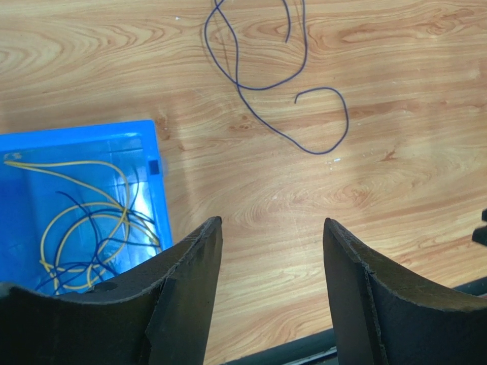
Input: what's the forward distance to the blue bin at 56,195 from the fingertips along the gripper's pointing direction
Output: 12.1 cm
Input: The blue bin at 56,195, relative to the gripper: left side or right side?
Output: Left
